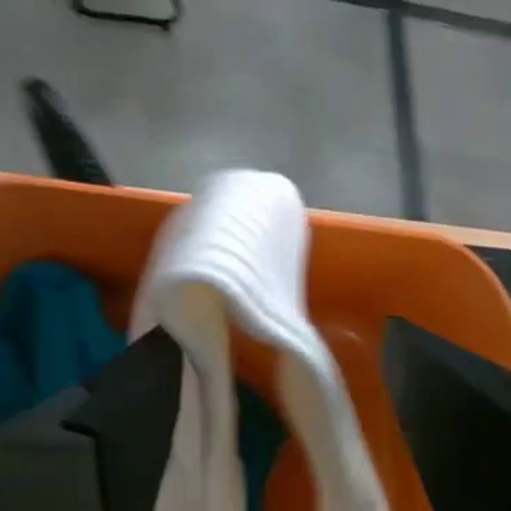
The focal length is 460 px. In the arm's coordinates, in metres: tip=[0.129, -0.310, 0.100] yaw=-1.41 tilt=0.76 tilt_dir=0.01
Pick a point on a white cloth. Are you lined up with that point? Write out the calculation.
White cloth: at (229, 305)
Going straight down, the gripper lands at: (290, 333)
Offset right in the picture ≈ -0.015 m
Offset up in the picture ≈ 0.006 m
Picture right, in the arm's axes = (cos(yaw), sin(yaw)) = (cos(-1.41), sin(-1.41)) = (0.160, -0.987)
Picture up, in the arm's axes = (-sin(yaw), cos(yaw)) = (0.987, 0.160)
Move = offset right × picture right + offset up × picture up = -0.015 × (0.160, -0.987) + 0.006 × (0.987, 0.160) = (0.004, 0.016) m
New position = tip + move = (0.129, -0.310) + (0.004, 0.016) = (0.133, -0.294) m
Distance to move = √(0.004² + 0.016²) = 0.016 m
Lined up (within 0.02 m)? 0.016 < 0.02, so yes
